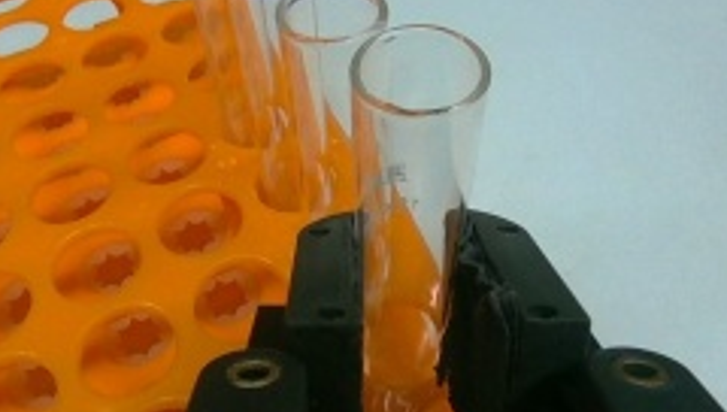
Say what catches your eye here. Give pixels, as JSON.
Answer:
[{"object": "clear open glass tube", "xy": [416, 156]}]

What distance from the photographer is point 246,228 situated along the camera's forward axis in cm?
13.7

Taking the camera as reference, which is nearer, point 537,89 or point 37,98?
point 37,98

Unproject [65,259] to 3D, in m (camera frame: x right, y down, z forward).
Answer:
(-0.062, 0.011, 0.134)

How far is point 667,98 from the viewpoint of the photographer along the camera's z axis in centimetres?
23.2

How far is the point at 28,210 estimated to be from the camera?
0.143 meters

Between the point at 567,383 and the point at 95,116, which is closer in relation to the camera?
the point at 567,383

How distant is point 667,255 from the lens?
0.189m

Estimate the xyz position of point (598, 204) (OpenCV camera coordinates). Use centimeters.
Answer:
(7.1, 0.0, 20.2)

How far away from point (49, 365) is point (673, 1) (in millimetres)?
261

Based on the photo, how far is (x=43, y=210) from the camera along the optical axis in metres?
0.144

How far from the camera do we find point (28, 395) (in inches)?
4.65

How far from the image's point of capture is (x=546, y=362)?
7.5 centimetres

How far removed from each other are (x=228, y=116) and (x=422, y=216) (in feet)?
0.276

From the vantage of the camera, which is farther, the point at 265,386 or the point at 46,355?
the point at 46,355

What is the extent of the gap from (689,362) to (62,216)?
156mm

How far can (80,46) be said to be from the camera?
0.181 m

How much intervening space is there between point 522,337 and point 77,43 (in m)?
0.157
